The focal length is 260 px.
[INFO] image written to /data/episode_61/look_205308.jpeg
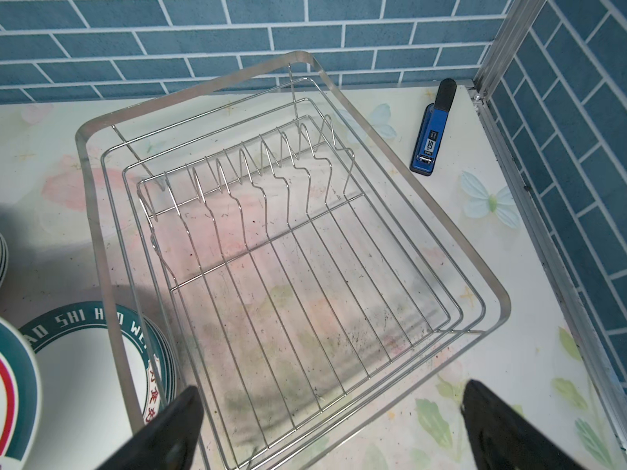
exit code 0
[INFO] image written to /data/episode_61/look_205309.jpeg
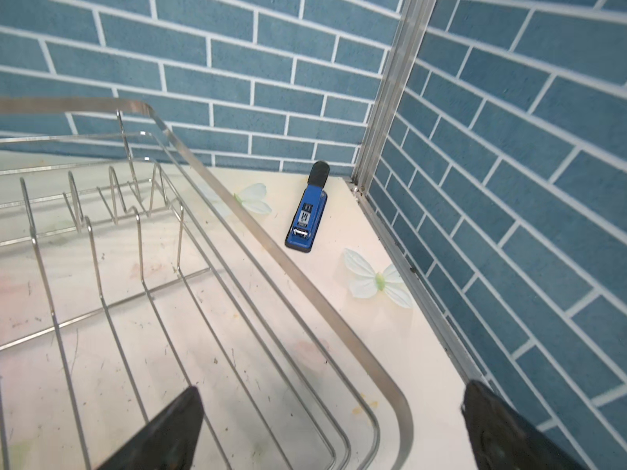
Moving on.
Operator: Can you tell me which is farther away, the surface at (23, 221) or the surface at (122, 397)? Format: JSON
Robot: {"value": "surface at (23, 221)"}
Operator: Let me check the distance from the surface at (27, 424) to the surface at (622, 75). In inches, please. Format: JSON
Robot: {"value_in": 20.2}
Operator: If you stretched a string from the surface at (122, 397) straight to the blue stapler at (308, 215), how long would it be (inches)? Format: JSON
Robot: {"value_in": 9.8}
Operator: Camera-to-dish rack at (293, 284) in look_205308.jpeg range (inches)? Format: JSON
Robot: {"value_in": 13.9}
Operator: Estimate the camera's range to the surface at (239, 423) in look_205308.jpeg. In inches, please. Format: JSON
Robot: {"value_in": 11.4}
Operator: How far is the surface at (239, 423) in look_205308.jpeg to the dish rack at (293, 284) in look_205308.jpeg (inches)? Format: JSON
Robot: {"value_in": 6.2}
